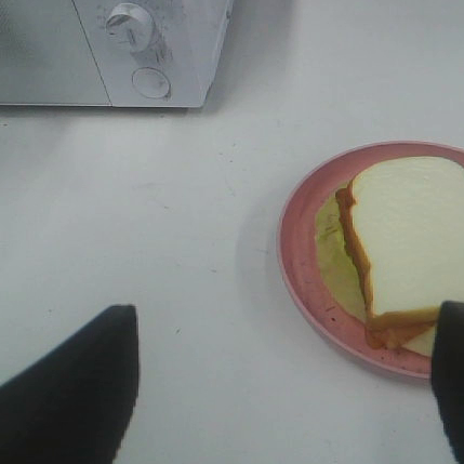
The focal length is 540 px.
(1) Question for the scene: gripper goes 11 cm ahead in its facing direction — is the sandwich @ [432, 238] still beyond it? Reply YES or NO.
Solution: YES
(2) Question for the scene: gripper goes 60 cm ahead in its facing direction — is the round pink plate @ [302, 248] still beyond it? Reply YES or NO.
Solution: NO
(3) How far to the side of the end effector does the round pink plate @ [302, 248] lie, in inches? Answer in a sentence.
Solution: The horizontal offset in the image from the tool tip to the round pink plate @ [302, 248] is 0.8 in to the right.
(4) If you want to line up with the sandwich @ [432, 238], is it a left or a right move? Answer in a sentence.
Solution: Horizontally, the sandwich @ [432, 238] is offset from the gripper to the right.
